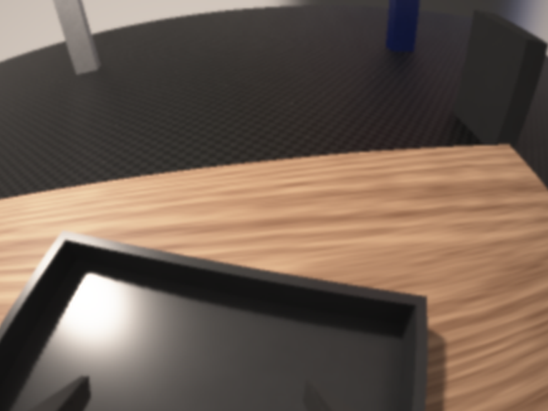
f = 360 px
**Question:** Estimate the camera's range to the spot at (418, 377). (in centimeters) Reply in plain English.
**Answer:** Roughly 15.0 cm from the viewpoint.

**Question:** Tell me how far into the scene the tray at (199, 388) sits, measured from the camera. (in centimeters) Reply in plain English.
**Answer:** It's about 16.4 cm away.

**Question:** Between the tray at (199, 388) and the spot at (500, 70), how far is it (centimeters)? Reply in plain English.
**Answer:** Just about 204.2 cm.

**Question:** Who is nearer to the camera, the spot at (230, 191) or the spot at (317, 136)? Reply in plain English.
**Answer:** The spot at (230, 191) sits closer.

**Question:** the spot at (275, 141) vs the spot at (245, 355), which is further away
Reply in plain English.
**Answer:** The spot at (275, 141), by depth.

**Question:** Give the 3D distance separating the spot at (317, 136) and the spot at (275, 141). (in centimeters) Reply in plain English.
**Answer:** Around 21.9 cm, point to point.

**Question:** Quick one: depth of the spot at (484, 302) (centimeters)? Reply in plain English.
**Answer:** The spot at (484, 302) sits about 20.8 cm away.

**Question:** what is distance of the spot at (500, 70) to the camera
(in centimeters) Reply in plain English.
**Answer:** The camera is 155.3 cm from the spot at (500, 70).

